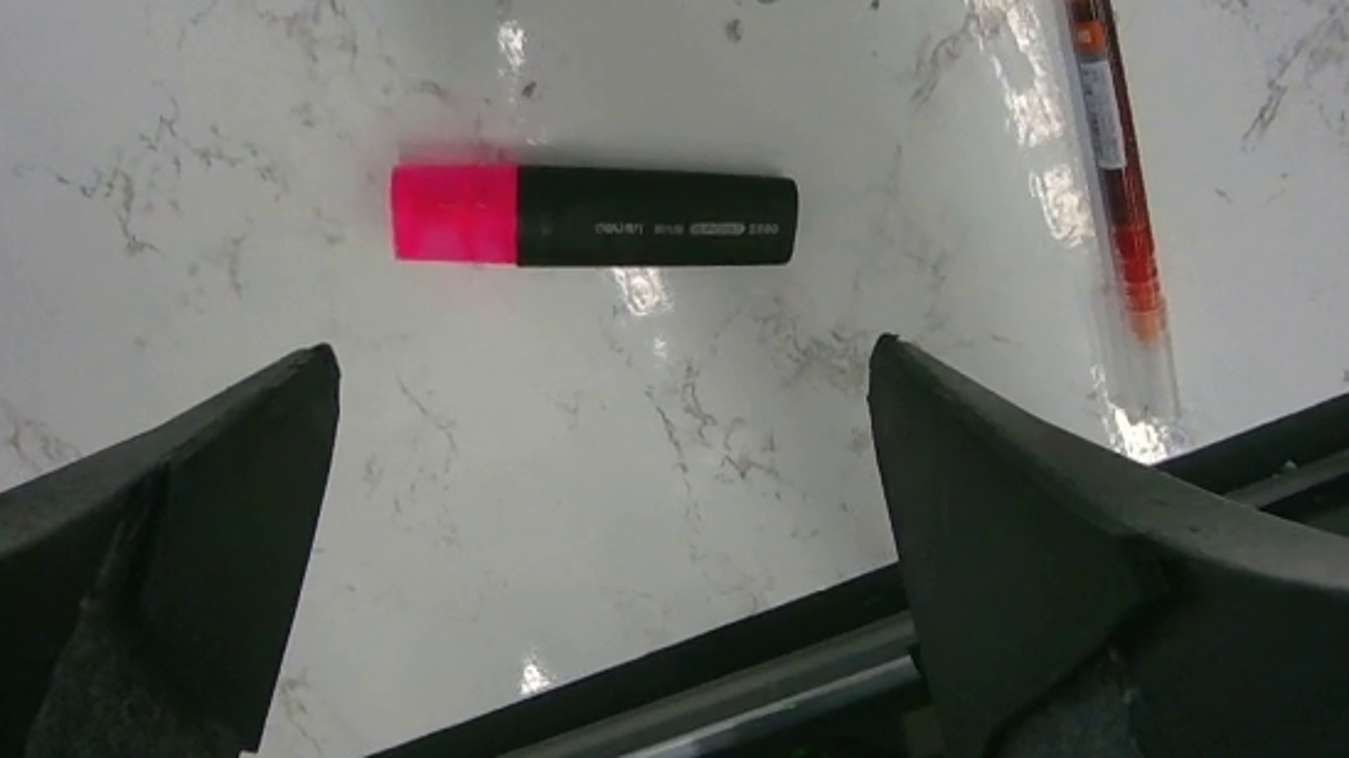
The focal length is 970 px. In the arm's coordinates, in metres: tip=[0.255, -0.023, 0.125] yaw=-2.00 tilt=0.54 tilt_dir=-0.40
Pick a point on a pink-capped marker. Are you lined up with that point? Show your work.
Pink-capped marker: at (596, 217)
Where the gripper would land: (612, 175)
Offset right in the picture ≈ -0.004 m
Offset up in the picture ≈ -0.010 m
Picture right, in the arm's axes = (cos(yaw), sin(yaw)) = (cos(-2.00), sin(-2.00)) = (-0.416, -0.909)
Picture up, in the arm's axes = (-sin(yaw), cos(yaw)) = (0.909, -0.416)
Move = offset right × picture right + offset up × picture up = -0.004 × (-0.416, -0.909) + (-0.010) × (0.909, -0.416) = (-0.007, 0.008) m
Target = tip + move = (0.255, -0.023) + (-0.007, 0.008) = (0.248, -0.015) m
Distance to move = √((-0.007)² + 0.008²) = 0.011 m
Lined up (within 0.02 m)? 0.011 < 0.02, so yes
